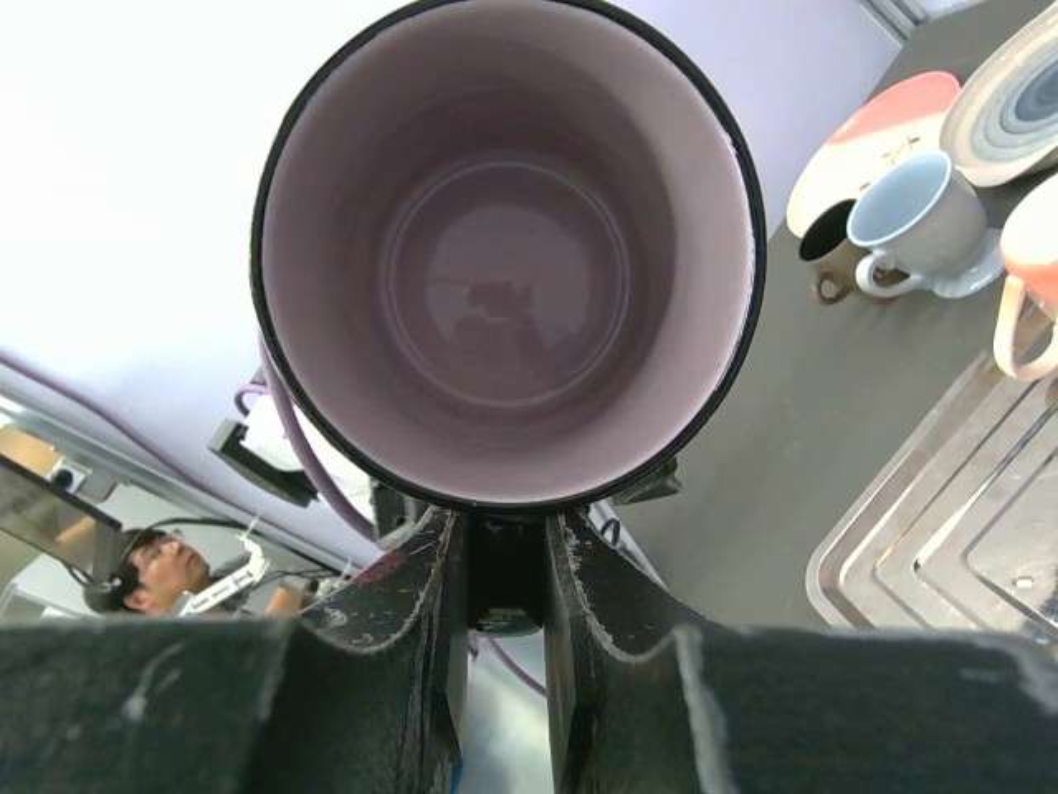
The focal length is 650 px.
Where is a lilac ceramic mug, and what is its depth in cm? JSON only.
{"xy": [508, 268], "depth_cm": 16.1}
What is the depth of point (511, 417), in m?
0.16
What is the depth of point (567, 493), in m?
0.12
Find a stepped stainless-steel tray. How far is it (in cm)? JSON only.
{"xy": [946, 545], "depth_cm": 42.1}
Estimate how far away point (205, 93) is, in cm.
70.8
